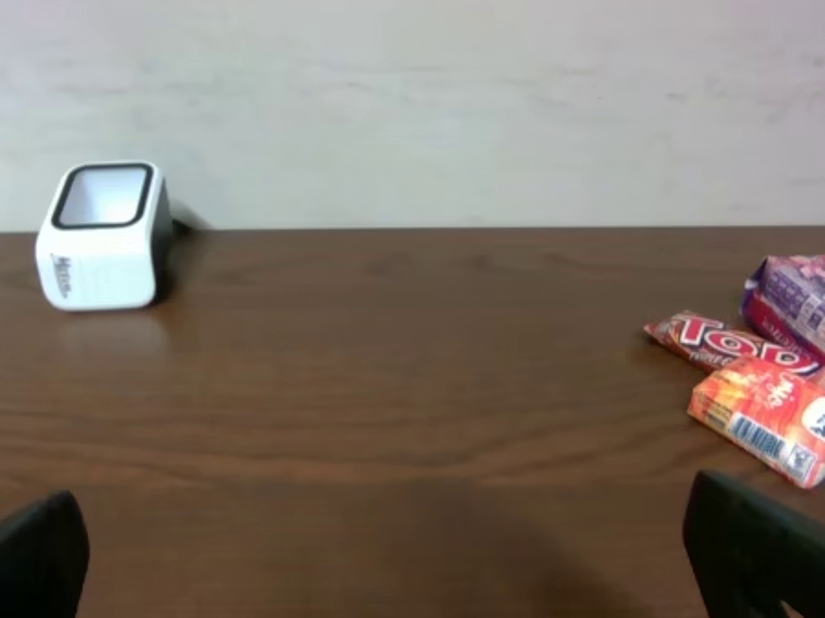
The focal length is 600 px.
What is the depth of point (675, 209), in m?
0.606
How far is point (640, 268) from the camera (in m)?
0.535
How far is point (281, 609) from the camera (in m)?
0.260
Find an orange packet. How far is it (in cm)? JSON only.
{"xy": [776, 419], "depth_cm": 32.5}
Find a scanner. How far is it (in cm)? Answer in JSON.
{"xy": [105, 237], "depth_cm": 44.2}
